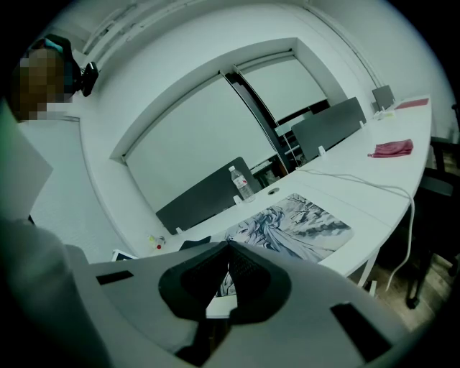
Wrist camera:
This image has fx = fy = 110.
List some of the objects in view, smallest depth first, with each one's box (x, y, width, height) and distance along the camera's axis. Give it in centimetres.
1. anime desk mat: [211, 193, 143, 104], 26.7 cm
2. clear plastic water bottle: [229, 166, 26, 37], 58.2 cm
3. dark gray desk divider: [156, 157, 105, 77], 69.1 cm
4. white window blind: [126, 75, 150, 136], 77.8 cm

